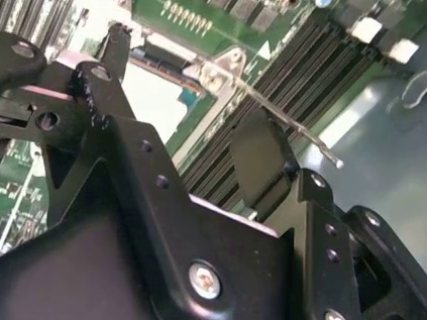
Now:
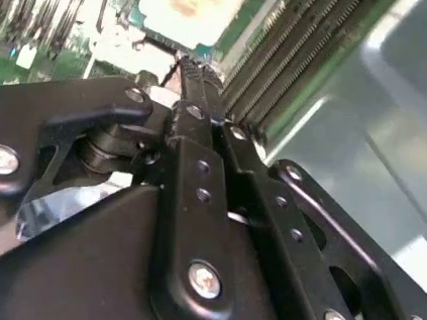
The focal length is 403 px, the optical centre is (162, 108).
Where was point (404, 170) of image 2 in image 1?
hidden
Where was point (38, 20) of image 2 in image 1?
out of view
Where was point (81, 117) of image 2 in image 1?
on the gripper
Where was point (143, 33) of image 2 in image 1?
hidden
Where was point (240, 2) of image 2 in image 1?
[177, 121]
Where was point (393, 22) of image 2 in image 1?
[334, 137]
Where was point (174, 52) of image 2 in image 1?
hidden
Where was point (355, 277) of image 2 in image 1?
on the gripper
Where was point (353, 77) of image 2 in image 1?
hidden
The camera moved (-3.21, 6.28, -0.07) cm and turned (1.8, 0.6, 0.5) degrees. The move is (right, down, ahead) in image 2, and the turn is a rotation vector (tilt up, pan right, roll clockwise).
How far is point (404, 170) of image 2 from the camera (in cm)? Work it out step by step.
Same point in image 1: hidden, so can't triangulate
Depth by eye ~ 15.9 cm
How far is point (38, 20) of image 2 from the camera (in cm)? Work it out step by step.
Same point in image 1: out of view, so can't triangulate
Depth by eye ~ 19.4 cm
